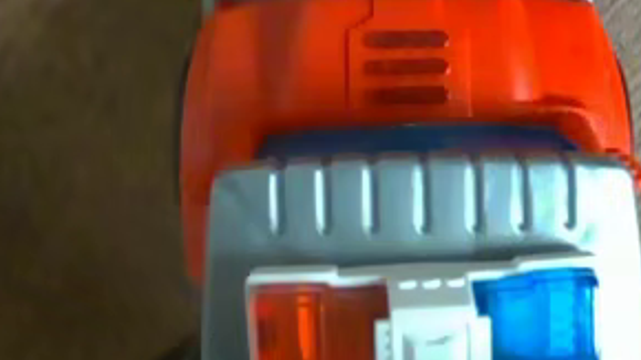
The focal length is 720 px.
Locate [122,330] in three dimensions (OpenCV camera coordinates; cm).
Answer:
(-3.6, 2.7, 13.9)

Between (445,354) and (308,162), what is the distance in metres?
0.023

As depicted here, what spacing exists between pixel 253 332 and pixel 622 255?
0.037 metres

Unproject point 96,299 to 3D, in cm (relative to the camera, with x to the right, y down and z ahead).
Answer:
(-4.0, 2.1, 13.7)

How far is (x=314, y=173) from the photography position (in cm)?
7.2

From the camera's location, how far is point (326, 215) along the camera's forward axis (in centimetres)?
7.2

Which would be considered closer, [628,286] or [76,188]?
[628,286]

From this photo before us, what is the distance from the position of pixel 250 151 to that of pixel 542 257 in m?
0.037

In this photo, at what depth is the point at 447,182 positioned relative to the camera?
7.1 centimetres

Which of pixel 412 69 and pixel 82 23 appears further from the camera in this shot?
pixel 82 23

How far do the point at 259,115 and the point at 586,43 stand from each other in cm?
4.2

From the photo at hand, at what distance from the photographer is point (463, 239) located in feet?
0.233

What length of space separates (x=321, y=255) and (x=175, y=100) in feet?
0.207

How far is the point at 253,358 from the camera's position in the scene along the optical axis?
72 mm

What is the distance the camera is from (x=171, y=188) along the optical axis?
0.131 m

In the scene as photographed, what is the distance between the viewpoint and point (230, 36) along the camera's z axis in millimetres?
89

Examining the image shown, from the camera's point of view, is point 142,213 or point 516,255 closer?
point 516,255

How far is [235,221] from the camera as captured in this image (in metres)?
0.073

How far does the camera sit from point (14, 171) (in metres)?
0.131

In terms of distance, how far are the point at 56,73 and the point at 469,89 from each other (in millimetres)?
76

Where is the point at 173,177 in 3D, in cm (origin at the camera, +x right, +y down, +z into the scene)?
(-2.6, -0.1, 13.0)
